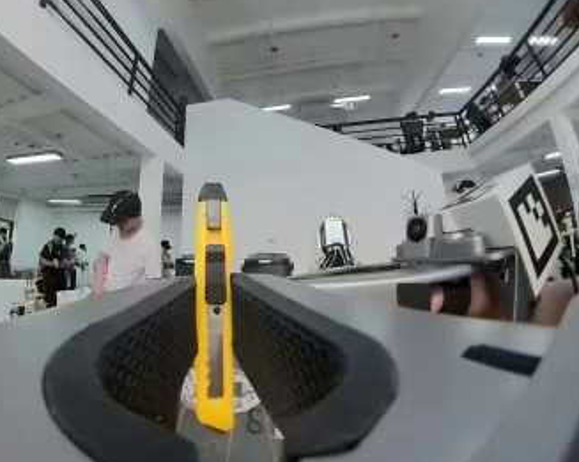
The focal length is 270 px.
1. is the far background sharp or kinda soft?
soft and a bit blurry
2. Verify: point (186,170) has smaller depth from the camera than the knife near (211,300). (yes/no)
no
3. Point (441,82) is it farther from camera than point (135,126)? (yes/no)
yes
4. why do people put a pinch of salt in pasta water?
It seasons the pasta as it cooks.
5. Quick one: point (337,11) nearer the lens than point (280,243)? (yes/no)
no
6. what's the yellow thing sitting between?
the two black gripper fingers
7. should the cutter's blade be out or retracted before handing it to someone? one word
retracted
